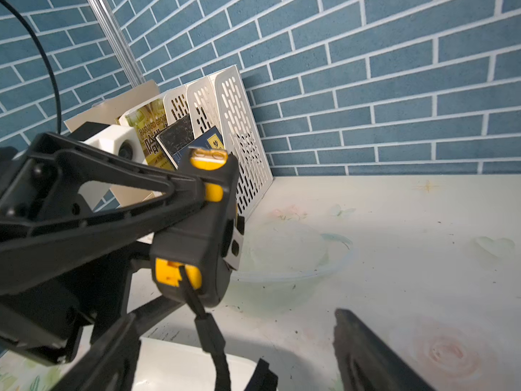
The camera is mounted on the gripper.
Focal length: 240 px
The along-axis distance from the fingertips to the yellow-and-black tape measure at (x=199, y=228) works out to 3.0 cm.
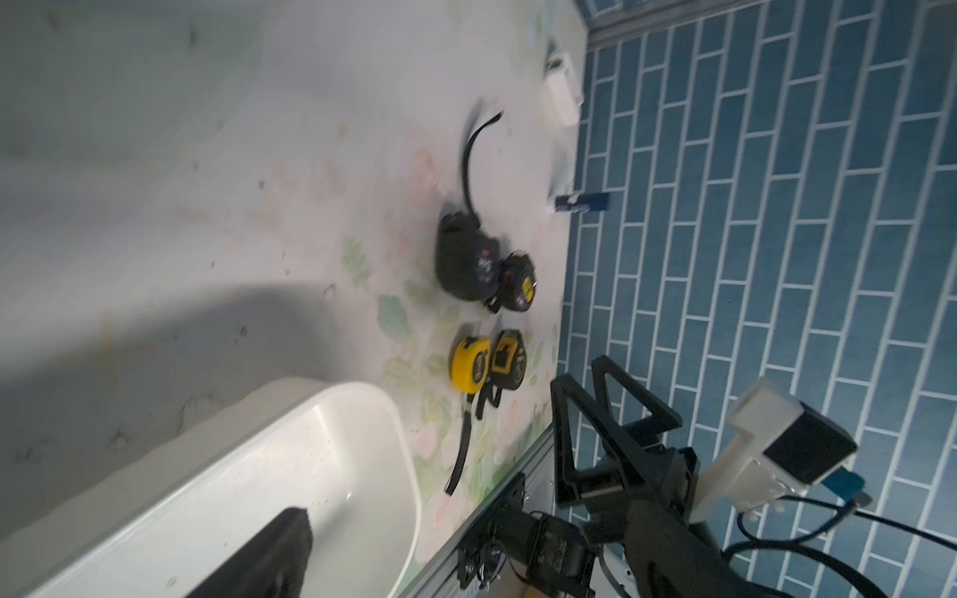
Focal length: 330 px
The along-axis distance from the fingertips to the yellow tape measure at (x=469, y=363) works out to 24.3 cm.
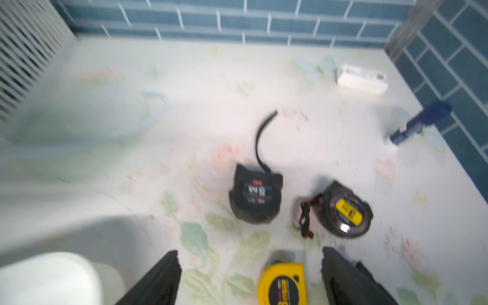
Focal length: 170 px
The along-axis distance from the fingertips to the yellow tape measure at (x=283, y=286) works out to 4.6 cm.
